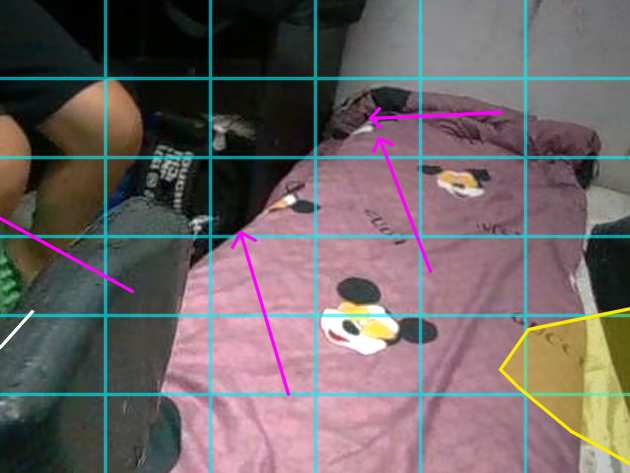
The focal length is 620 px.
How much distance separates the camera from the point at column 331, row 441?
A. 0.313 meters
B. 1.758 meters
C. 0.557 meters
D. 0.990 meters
C. 0.557 meters
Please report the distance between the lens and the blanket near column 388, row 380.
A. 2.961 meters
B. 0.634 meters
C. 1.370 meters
B. 0.634 meters
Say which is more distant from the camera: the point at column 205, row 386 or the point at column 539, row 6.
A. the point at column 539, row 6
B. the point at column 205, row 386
A. the point at column 539, row 6
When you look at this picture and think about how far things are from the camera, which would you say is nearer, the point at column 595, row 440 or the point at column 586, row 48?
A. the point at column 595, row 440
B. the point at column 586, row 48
A. the point at column 595, row 440
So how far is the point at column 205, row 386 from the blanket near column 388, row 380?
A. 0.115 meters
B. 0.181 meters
B. 0.181 meters
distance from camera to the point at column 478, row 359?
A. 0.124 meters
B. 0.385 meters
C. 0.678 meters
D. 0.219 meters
C. 0.678 meters
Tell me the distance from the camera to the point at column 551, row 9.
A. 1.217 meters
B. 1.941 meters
A. 1.217 meters
